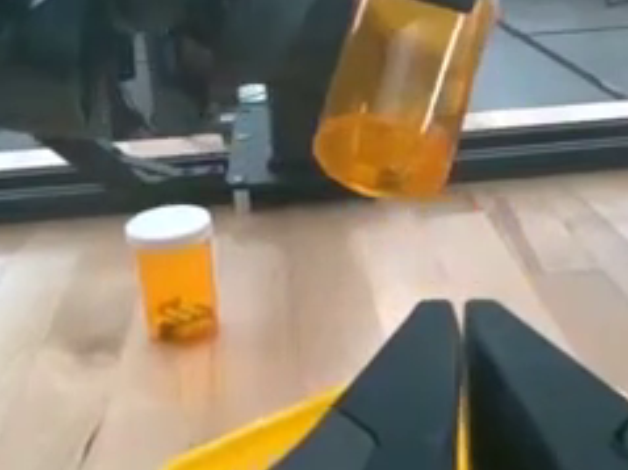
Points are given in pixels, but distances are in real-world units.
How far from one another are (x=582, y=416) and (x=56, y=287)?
52.4cm

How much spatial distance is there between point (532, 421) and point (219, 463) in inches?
9.35

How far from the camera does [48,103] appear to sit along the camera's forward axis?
0.779 ft

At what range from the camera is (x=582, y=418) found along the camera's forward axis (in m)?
0.071

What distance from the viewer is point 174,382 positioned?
44.7 cm

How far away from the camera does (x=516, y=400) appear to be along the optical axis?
8.1 centimetres

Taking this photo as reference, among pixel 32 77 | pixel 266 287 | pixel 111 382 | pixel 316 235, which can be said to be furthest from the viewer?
pixel 316 235

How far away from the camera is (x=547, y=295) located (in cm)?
49.8

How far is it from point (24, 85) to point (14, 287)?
1.187 ft

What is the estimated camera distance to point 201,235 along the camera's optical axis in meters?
0.461

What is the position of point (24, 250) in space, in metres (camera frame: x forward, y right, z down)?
(0.626, -0.203, 0.011)

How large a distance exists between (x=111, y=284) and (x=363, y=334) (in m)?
0.179

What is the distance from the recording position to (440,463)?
65 mm

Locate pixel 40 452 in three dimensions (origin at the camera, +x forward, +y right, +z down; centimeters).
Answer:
(40.5, -12.4, 9.9)

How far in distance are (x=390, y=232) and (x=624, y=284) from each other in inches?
6.71

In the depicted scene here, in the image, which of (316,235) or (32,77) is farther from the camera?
(316,235)

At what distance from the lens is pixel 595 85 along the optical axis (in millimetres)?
3672

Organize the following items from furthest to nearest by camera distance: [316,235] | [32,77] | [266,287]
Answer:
[316,235], [266,287], [32,77]

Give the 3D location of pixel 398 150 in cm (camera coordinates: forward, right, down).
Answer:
(24.2, 2.5, -2.4)

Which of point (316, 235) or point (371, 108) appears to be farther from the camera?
point (316, 235)

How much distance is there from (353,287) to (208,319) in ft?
0.311

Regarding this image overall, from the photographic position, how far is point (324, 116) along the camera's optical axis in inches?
9.85
